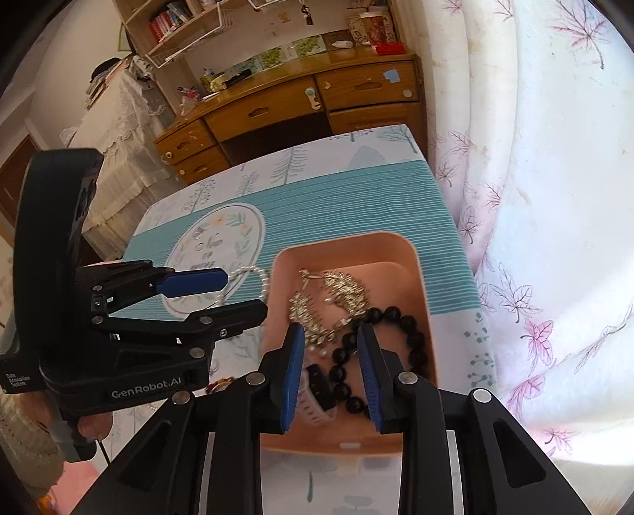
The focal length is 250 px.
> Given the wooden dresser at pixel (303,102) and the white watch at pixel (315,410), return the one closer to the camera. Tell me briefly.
The white watch sits closer.
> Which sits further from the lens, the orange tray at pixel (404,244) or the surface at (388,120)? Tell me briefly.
The surface at (388,120) is more distant.
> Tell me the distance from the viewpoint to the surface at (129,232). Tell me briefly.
I'd estimate 1387 millimetres.
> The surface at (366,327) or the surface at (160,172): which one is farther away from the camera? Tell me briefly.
The surface at (160,172), it's more distant.
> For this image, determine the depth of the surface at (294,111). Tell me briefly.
Maybe 815 millimetres.
